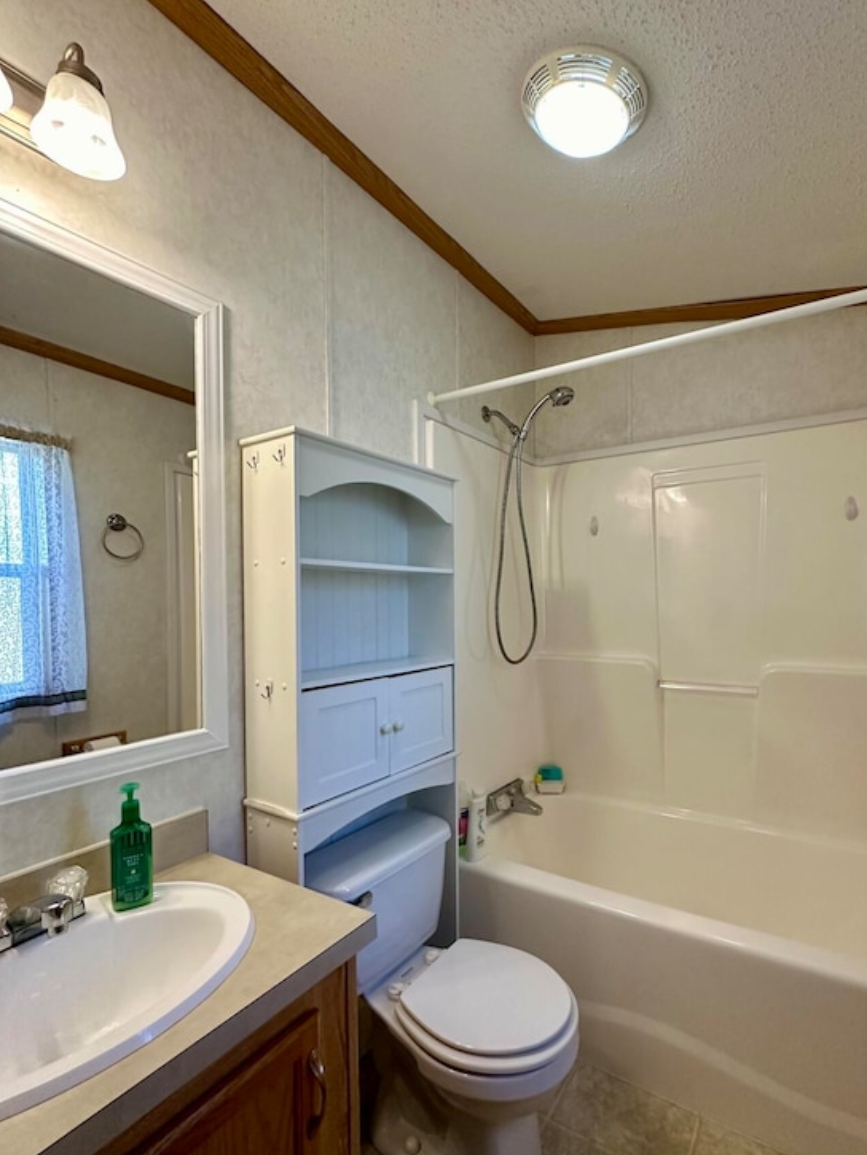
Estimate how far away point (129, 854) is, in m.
0.992
